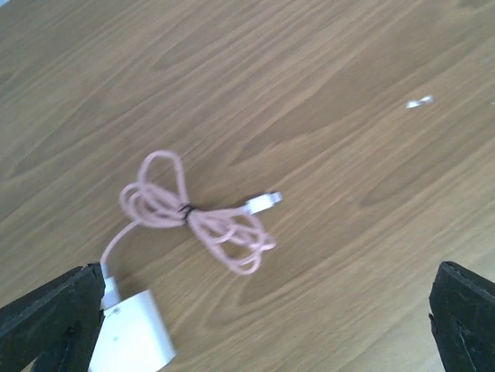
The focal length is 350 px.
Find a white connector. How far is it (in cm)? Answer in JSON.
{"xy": [264, 201], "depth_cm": 22.4}
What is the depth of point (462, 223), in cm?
21.5
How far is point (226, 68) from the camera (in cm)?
24.9
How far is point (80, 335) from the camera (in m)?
0.08
